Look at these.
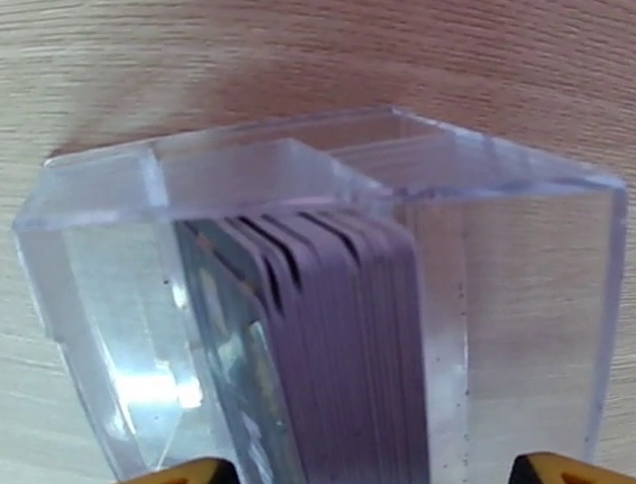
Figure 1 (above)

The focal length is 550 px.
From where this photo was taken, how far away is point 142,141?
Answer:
Around 5.0 in.
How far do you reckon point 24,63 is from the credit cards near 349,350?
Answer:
~4.3 in
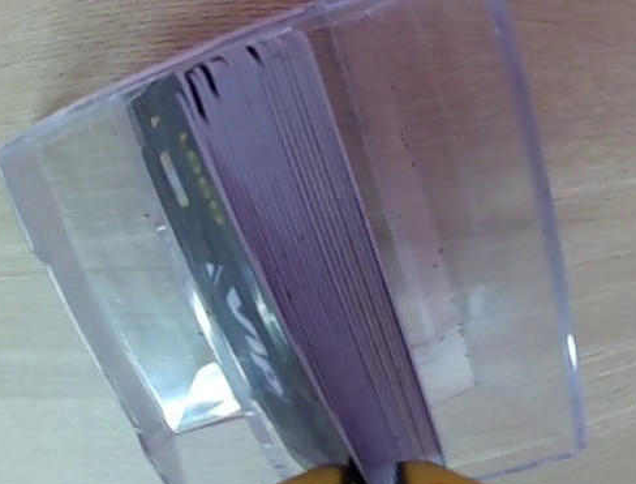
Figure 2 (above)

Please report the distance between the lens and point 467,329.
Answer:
It's roughly 6.5 in from the lens.
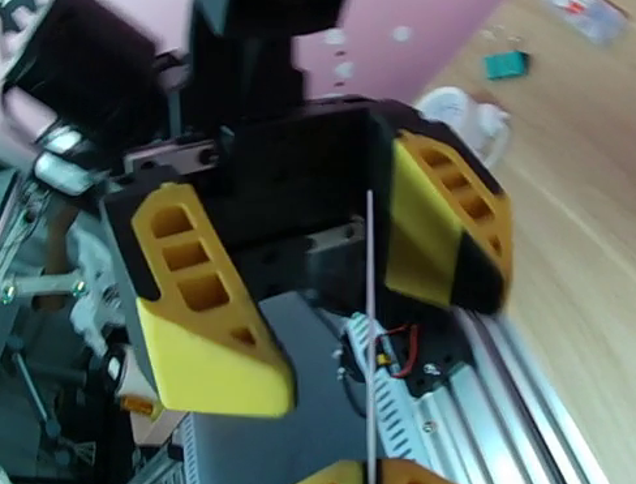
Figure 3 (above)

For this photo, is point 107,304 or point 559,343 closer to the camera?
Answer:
Point 559,343 is in front.
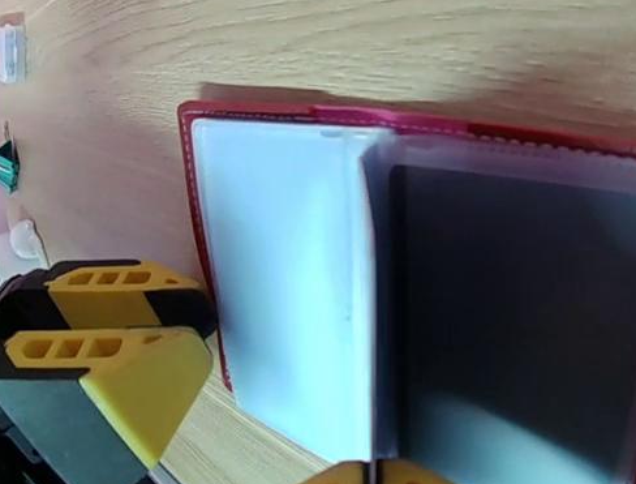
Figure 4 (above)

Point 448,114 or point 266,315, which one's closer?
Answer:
The nearer one is point 448,114.
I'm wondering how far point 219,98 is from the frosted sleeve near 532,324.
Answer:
I get 4.4 in.
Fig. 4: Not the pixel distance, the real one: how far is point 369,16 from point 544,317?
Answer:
About 2.8 in.
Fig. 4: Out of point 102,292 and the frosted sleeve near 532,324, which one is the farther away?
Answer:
It would be point 102,292.
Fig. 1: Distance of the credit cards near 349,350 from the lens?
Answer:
I'd estimate 2.9 in.
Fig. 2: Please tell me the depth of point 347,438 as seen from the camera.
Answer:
About 3.5 in from the camera.
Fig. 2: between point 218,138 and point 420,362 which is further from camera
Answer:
Probably point 420,362.
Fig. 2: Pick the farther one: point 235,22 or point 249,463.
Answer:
Point 249,463 is farther.
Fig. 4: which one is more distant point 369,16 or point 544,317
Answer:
point 369,16
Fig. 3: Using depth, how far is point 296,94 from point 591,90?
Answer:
Approximately 14.5 in.
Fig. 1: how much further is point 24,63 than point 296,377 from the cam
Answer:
My estimate is 1.8 in.
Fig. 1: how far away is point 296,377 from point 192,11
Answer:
Roughly 3.4 in in a straight line.
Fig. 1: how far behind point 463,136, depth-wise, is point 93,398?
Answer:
Point 93,398 is 1.4 in farther back.
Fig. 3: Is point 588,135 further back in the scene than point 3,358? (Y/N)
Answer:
N
